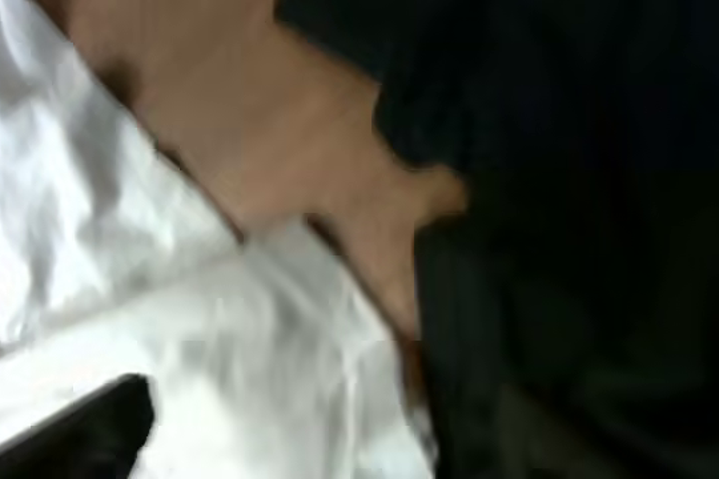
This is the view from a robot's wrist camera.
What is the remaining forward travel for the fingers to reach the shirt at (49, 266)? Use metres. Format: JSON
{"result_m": 0.151}
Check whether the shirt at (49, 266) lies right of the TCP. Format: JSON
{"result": false}
